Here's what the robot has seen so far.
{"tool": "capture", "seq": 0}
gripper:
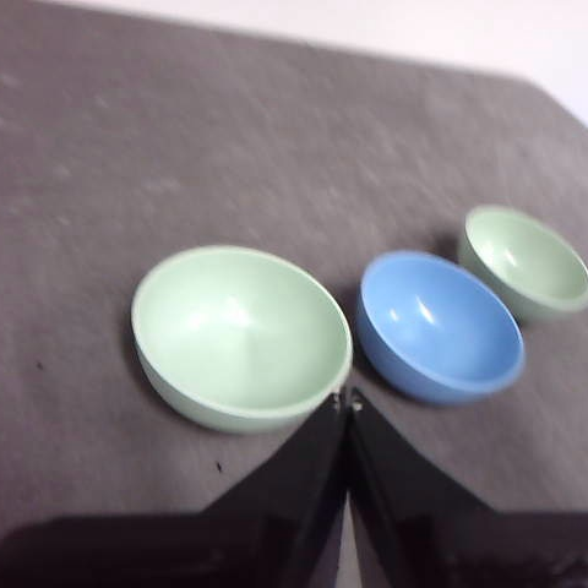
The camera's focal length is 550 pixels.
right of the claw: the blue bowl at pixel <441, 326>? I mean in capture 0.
Yes.
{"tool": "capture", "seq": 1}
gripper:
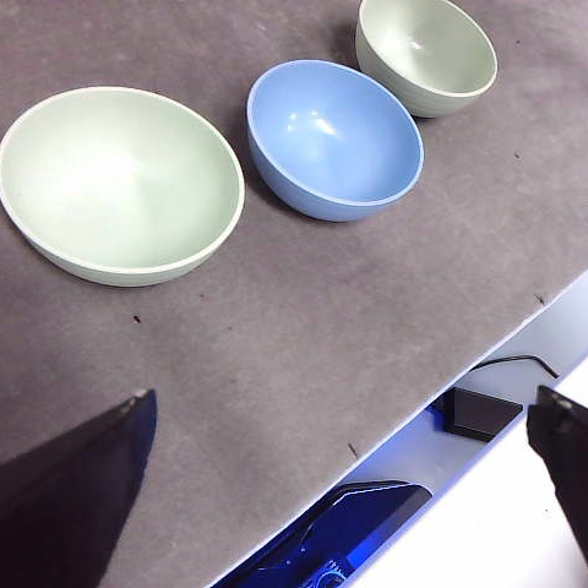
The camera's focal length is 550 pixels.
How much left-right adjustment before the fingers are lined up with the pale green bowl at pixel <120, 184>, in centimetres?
15.5 centimeters to the left.
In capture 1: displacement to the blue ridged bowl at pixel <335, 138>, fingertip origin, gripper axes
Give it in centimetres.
1.0 centimeters to the left, 3.1 centimeters up, 38.4 centimeters forward.
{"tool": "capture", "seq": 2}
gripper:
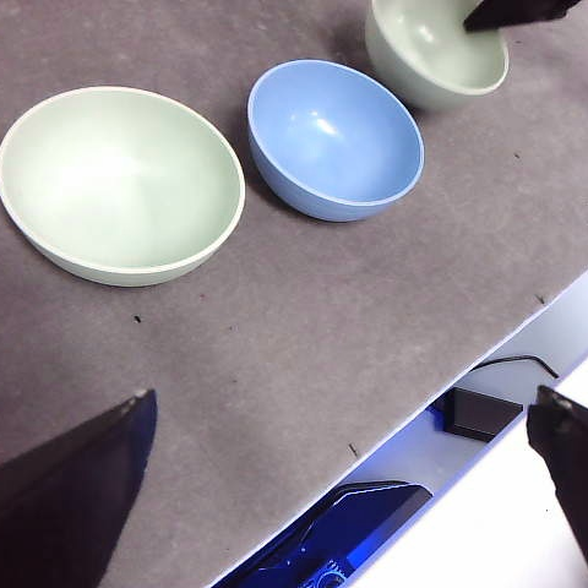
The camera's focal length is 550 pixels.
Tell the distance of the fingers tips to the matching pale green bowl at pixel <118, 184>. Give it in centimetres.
31.9 centimeters.
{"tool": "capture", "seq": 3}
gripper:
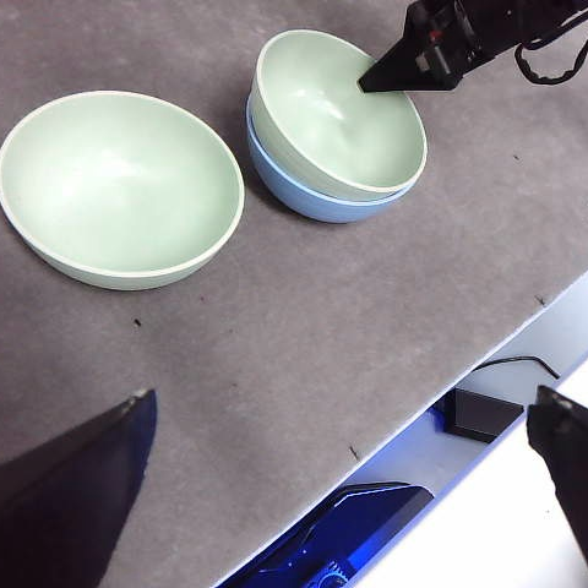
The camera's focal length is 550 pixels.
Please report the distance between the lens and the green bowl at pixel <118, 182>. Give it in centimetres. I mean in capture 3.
38.2 centimeters.
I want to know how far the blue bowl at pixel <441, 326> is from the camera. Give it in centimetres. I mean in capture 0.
48.6 centimeters.
